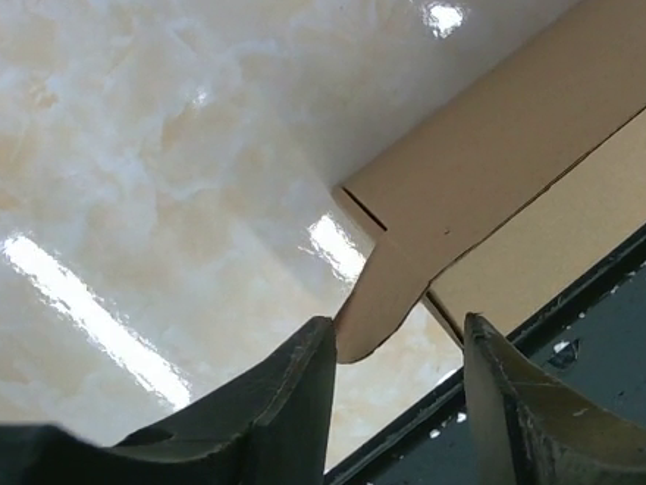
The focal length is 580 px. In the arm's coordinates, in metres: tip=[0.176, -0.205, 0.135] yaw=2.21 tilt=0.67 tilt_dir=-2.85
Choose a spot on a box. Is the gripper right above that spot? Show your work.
Box: at (527, 178)
Where the gripper would land: (384, 312)
Offset right in the image: about 0.048 m
Offset up in the image: about 0.036 m
Image right, in the arm's axes = (cos(yaw), sin(yaw)) = (cos(2.21), sin(2.21)) = (-0.597, 0.803)
Image up, in the arm's axes = (-sin(yaw), cos(yaw)) = (-0.803, -0.597)
Move = offset right * image right + offset up * image up = 0.048 * (-0.597, 0.803) + 0.036 * (-0.803, -0.597) = (-0.058, 0.017) m
Goal = tip + move = (0.176, -0.205) + (-0.058, 0.017) = (0.118, -0.188) m
Length of the move = sqrt((-0.058)^2 + 0.017^2) = 0.060 m
Lined up (within 0.02 m)? 0.060 >= 0.02, so no
